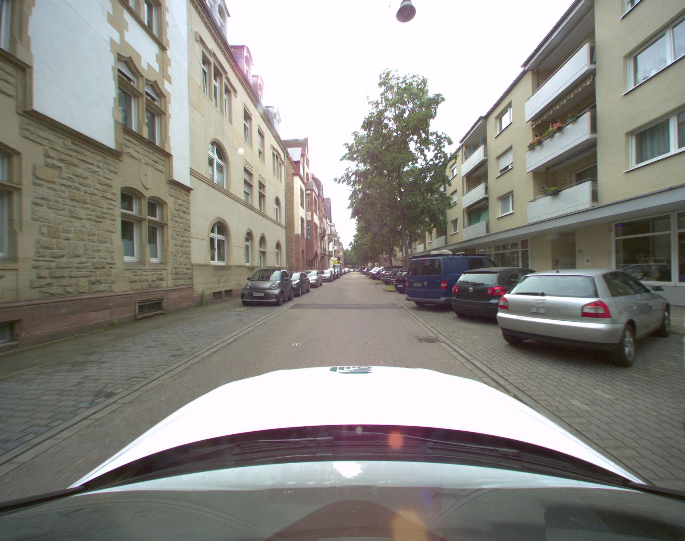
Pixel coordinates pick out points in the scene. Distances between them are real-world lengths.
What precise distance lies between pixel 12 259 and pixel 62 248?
743 mm

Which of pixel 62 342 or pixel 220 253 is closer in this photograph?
pixel 62 342

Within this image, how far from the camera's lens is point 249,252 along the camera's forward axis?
1602 centimetres

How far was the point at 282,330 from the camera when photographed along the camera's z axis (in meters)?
6.44

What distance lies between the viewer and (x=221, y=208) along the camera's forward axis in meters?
12.4

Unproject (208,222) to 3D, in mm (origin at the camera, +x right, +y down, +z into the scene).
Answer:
(-6025, -2003, 11147)

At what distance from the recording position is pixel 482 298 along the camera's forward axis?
683cm

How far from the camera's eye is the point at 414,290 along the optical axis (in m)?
9.59

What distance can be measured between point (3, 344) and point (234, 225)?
9.70m

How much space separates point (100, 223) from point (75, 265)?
118 centimetres

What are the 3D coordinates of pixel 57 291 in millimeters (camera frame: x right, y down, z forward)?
(-6119, 466, 5413)

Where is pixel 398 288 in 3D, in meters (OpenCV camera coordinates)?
(3.15, 1.18, 15.65)

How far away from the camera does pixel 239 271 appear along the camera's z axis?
13.9 metres

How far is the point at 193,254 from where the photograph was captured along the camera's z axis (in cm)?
1006

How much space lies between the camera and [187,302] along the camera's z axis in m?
9.56

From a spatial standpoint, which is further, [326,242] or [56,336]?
[326,242]

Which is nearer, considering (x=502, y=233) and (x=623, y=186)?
(x=623, y=186)

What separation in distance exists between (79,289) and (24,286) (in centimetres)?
97

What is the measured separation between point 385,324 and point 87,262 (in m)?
7.46

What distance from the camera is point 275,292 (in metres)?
10.6

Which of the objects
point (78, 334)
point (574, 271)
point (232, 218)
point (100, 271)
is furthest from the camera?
point (232, 218)

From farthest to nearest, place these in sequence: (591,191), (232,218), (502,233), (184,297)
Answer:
(502,233) > (232,218) > (591,191) > (184,297)

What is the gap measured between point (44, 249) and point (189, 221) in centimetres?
487
